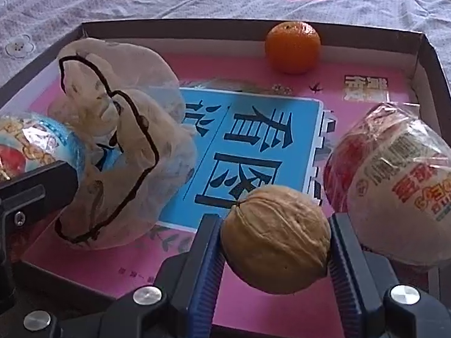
[request] what is distance of the walnut to the camera
(Unit: centimetres) Round it. Leave out the unit.
[reply] 10
[request] Estimate the walnut's real width, not how big it looks in the image. (Unit: centimetres) Round it. Leave out the unit.
[reply] 3
[request] Estimate the distance from the camera to the wrapped egg-shaped snack. (Unit: centimetres) Round it. Leave out the unit.
[reply] 12
